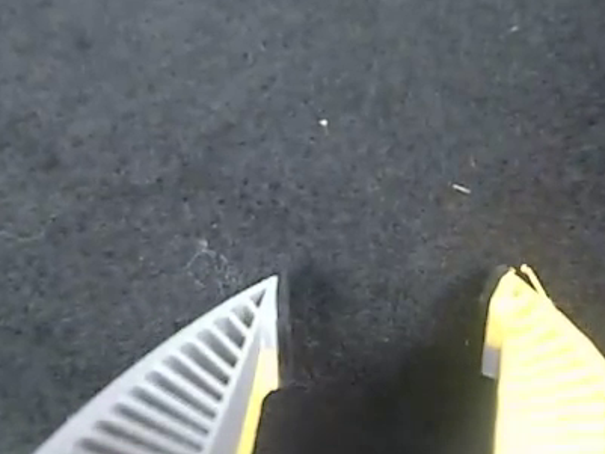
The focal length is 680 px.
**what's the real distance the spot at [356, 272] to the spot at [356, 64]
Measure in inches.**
1.5 inches

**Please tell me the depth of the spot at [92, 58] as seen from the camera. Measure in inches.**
4.4 inches

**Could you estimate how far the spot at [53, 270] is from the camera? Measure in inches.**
4.9 inches

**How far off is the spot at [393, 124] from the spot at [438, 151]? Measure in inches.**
0.4 inches

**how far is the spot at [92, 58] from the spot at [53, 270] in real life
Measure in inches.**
1.5 inches

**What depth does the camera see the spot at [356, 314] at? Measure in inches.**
5.1 inches

